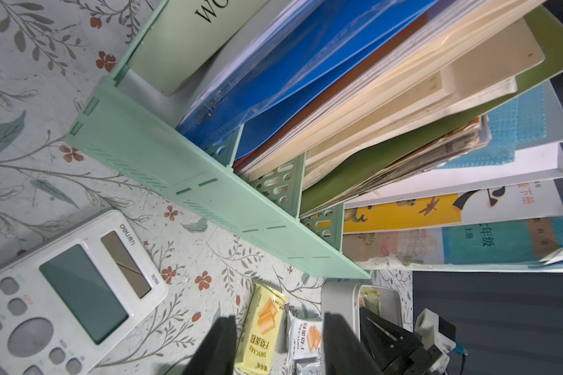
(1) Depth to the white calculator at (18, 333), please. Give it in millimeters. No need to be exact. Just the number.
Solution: 136
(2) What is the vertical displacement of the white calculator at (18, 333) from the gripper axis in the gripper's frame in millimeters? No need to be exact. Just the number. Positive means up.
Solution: -42
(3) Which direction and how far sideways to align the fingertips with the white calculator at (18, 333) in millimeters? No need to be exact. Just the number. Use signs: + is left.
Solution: 142
